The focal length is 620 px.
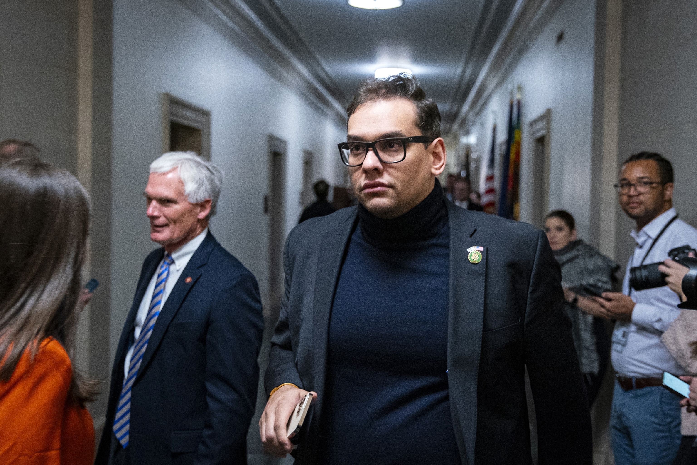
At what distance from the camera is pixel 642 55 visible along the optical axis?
374 cm

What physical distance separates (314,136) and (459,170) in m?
7.06

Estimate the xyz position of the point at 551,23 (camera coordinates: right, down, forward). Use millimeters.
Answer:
(2050, -2110, 6203)

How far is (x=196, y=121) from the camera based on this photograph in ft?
19.7

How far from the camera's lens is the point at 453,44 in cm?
871

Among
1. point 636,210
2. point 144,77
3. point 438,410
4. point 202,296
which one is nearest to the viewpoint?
point 438,410

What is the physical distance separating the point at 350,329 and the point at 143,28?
13.3 ft

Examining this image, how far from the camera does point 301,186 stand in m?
11.9

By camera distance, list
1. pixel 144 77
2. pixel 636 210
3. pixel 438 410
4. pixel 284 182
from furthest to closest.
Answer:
pixel 284 182, pixel 144 77, pixel 636 210, pixel 438 410

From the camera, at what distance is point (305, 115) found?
1204 cm

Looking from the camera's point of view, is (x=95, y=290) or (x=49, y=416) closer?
(x=49, y=416)

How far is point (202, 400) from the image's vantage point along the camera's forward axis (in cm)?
201

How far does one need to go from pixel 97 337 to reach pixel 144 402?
234cm

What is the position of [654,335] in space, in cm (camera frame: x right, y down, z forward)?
(140, 47, 282)

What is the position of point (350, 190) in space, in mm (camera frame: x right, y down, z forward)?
(26, -649, 9445)

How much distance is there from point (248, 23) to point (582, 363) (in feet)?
18.0

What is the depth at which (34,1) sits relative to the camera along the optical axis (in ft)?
11.2

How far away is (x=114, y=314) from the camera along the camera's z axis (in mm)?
4461

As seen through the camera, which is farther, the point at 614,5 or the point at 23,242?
the point at 614,5

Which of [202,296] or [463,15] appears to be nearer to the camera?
[202,296]

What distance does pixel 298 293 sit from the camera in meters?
1.64

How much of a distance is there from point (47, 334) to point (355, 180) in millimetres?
780

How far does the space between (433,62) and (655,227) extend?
303 inches
